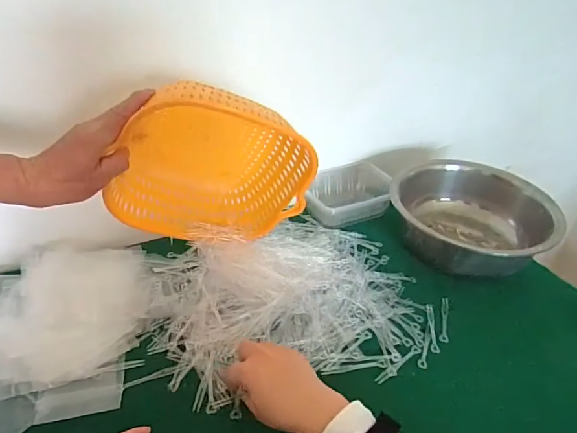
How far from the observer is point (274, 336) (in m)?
0.549

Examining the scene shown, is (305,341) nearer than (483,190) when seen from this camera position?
Yes

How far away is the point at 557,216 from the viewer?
677 mm

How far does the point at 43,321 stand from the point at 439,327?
512mm

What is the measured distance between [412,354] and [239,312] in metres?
0.228

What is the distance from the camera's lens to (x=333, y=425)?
1.271 feet

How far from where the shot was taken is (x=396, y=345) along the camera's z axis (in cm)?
56.2

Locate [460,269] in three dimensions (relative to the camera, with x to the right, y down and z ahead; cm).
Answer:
(26.4, 8.2, 65.9)

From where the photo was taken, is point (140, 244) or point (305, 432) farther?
point (140, 244)

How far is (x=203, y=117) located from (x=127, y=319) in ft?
0.914

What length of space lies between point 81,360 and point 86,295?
0.310 ft

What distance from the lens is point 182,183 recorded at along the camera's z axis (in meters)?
0.600

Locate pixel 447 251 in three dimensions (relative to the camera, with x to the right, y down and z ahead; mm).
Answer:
(249, 55, 671)

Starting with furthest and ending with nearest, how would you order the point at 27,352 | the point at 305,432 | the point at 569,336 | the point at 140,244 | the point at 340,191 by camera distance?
the point at 340,191, the point at 140,244, the point at 569,336, the point at 27,352, the point at 305,432

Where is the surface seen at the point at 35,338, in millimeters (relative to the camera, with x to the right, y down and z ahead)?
(-297, 143, 505)

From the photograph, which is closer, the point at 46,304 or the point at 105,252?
the point at 46,304

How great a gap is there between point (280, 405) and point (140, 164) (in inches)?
13.54

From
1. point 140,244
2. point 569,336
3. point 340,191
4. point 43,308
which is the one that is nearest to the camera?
point 43,308

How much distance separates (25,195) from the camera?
39.9 cm

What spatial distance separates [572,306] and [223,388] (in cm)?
51.2

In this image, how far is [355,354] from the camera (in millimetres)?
547

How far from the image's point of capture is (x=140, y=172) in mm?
564

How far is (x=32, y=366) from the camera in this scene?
1.584 feet
